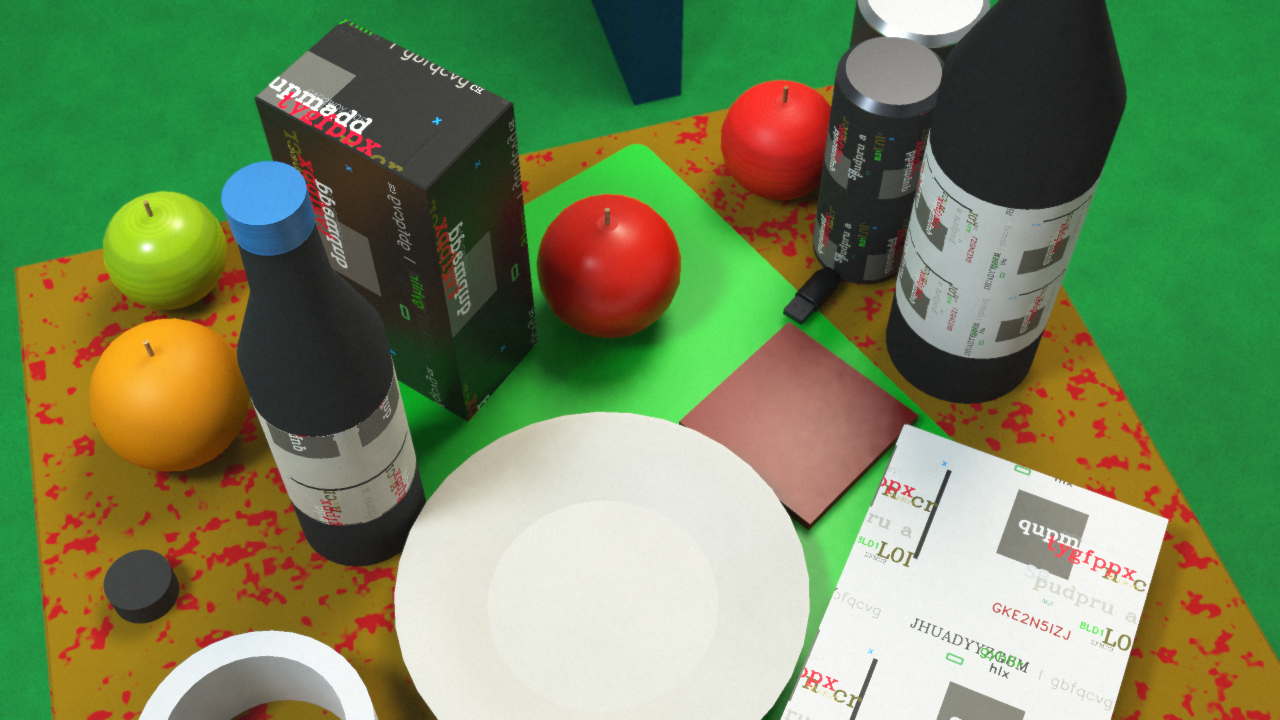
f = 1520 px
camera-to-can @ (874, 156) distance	725 mm
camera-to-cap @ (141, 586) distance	695 mm
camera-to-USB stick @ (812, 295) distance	791 mm
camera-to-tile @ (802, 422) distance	751 mm
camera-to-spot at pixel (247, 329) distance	594 mm
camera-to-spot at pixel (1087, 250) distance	2007 mm
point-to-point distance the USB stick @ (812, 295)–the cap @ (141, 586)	358 mm
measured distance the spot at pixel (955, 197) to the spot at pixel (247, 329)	301 mm
